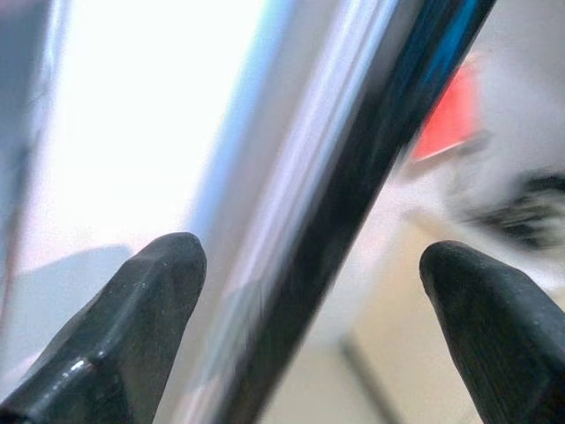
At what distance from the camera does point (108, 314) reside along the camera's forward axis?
0.06 metres

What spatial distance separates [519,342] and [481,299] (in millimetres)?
13

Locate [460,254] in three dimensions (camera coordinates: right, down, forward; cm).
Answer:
(4.3, 1.1, 8.8)

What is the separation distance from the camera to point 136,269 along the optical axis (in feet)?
0.24

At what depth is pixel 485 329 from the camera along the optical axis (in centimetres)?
7.1

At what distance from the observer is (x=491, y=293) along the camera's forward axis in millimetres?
72

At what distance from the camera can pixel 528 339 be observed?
6.1 centimetres

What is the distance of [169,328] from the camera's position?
7.2cm

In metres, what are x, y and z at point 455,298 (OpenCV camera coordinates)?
(0.040, 0.020, 0.084)

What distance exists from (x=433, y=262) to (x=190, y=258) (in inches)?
2.52

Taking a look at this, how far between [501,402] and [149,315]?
67mm

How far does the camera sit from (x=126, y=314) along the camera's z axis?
0.06 meters

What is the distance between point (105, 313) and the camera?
63 millimetres

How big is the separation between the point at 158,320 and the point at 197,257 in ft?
0.08

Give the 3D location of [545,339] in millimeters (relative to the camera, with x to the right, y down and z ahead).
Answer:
(44, 21, 59)

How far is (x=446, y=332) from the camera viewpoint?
0.279 ft
